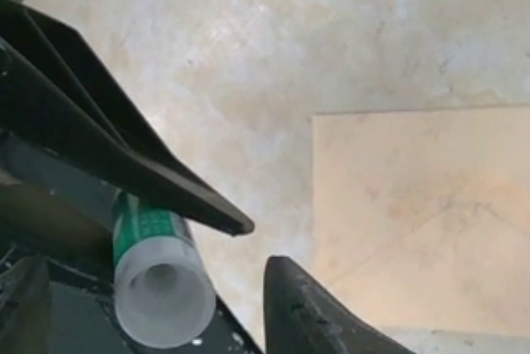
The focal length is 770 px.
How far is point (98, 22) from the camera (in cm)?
49.5
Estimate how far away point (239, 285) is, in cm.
44.3
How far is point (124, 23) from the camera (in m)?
0.48
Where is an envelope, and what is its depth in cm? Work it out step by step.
Position in the image: (481, 206)
Edge pixels: (481, 110), (486, 333)
Span in pixels = sqrt((486 - 481)^2 + (333 - 110)^2) = 223 px
Physical span ≈ 11.0 cm
Depth = focal length * physical span / span in pixels = 770 * 11.0 / 223 = 38.0 cm
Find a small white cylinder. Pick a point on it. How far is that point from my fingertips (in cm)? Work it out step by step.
Where the fingertips would meet: pixel (156, 268), depth ≈ 14.9 cm
Small white cylinder: pixel (163, 285), depth ≈ 15.3 cm
Forward = object depth - fingertip depth = 15.3 - 14.9 = 0.4 cm
Right of the fingertips ≈ 0.1 cm
Down from the fingertips ≈ 0.4 cm
Straight-line distance = sqrt(forward^2 + right^2 + down^2) = sqrt(0.4^2 + 0.1^2 + 0.4^2) = 0.6 cm
